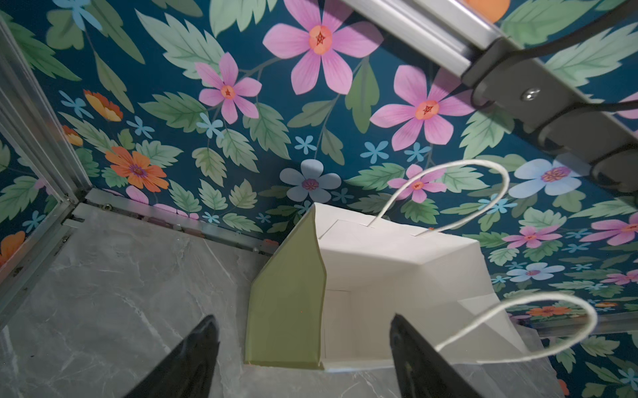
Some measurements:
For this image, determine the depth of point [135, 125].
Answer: 27.9 cm
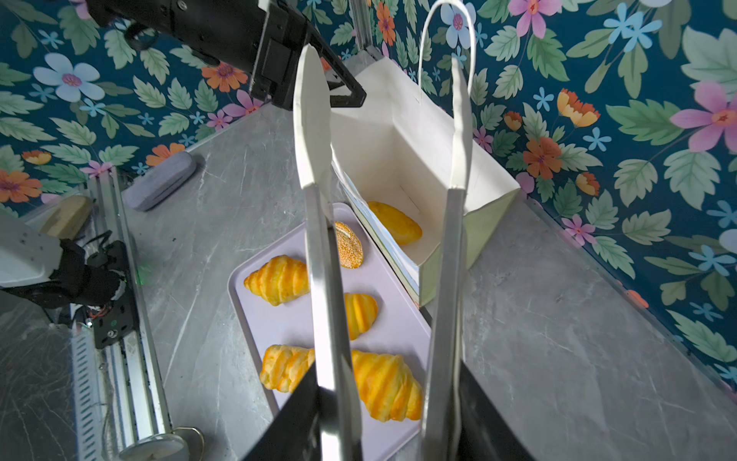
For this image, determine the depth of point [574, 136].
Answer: 38.7 cm
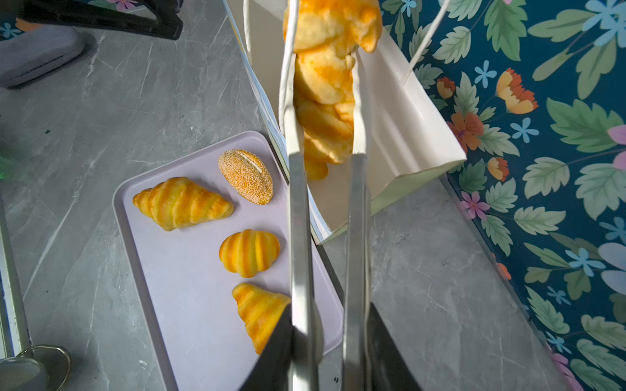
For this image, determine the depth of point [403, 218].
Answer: 41.9 cm
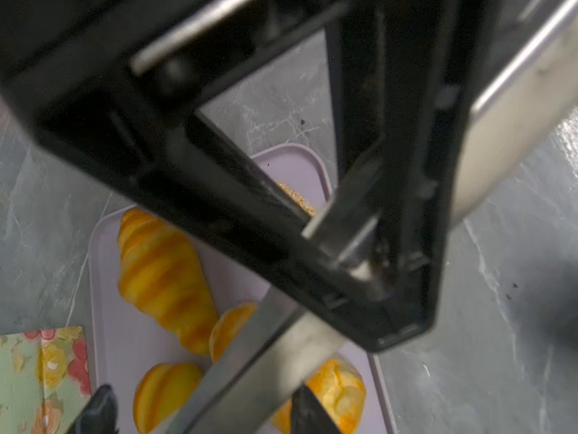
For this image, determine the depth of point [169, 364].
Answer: 31.8 cm
